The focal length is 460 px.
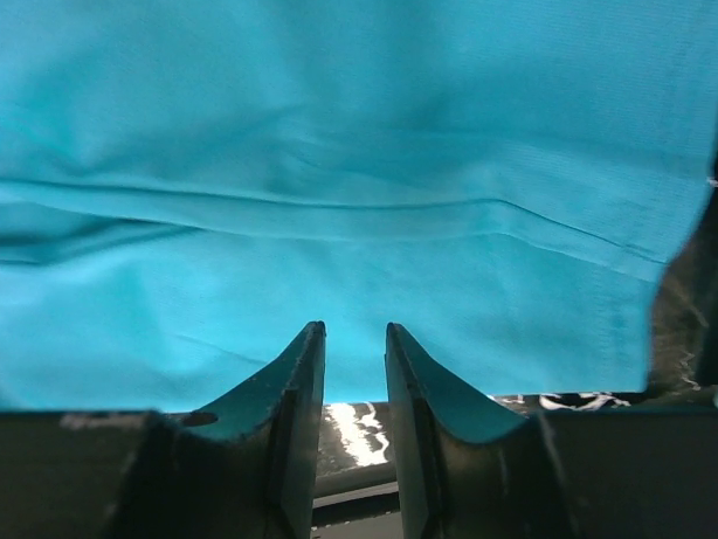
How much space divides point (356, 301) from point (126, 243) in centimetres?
9.5

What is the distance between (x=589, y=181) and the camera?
0.561ft

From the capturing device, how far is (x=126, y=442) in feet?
0.106

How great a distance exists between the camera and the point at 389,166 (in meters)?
0.172

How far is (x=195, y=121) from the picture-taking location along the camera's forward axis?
0.550ft

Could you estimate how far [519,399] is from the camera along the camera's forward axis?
0.758ft

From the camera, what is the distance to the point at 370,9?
151mm

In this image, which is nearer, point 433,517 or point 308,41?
point 433,517

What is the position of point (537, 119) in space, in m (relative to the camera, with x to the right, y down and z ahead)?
(0.065, -0.054, 0.166)

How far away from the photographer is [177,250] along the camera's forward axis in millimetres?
185

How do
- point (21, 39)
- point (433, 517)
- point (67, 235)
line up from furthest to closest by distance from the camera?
point (67, 235), point (21, 39), point (433, 517)

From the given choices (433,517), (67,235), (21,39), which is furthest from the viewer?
(67,235)

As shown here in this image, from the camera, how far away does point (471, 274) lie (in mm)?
191

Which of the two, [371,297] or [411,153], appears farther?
[371,297]

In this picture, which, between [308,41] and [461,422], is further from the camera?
[308,41]

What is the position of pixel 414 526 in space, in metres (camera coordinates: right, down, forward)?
(0.010, 0.047, 0.082)

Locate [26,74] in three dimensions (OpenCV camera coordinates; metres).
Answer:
(-0.116, -0.068, 0.159)

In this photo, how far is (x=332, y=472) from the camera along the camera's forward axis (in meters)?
0.262

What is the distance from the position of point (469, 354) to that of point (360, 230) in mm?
75

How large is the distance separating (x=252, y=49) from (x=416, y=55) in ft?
0.185

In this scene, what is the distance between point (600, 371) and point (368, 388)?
0.108 m

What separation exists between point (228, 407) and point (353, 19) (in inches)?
5.14

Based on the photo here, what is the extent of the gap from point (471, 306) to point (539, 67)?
0.095 meters
